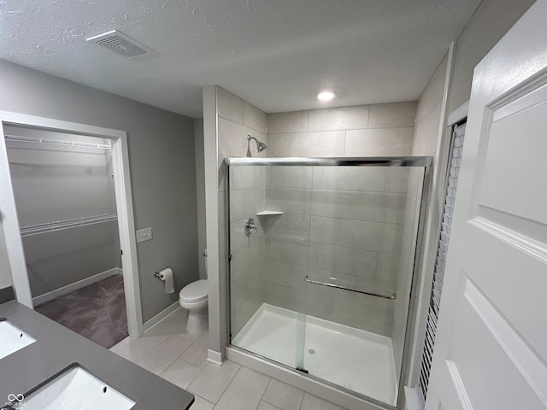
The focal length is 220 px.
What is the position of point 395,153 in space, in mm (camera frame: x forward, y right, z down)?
(2051, 1148, -487)

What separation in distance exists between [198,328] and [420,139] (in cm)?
281

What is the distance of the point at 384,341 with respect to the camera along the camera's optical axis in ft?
7.32

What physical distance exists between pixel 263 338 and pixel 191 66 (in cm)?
248

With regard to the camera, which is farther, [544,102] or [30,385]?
[30,385]

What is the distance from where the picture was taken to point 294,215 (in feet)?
7.66

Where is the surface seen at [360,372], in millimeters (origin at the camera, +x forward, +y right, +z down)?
(1907, 760, 1472)

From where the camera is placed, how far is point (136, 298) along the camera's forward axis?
2227 mm

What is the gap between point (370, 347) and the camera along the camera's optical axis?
86.9 inches

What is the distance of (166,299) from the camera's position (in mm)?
2615

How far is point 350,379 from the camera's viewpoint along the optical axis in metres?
1.83

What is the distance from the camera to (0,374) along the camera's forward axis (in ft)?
2.90

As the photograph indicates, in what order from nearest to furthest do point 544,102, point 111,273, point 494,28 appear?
1. point 544,102
2. point 494,28
3. point 111,273

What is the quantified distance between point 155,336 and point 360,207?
2.53m

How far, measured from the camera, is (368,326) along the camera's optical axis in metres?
2.30

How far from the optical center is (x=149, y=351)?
7.02 feet

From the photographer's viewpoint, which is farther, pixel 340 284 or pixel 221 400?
pixel 340 284

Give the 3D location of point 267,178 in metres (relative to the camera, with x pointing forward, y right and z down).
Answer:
(2.31, -0.06, -0.28)

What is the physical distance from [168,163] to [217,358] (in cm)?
207

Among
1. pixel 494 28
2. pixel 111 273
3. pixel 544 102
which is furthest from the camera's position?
pixel 111 273

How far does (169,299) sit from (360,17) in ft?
10.1

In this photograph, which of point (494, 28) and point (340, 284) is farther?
point (340, 284)

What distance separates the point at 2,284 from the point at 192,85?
5.97 ft
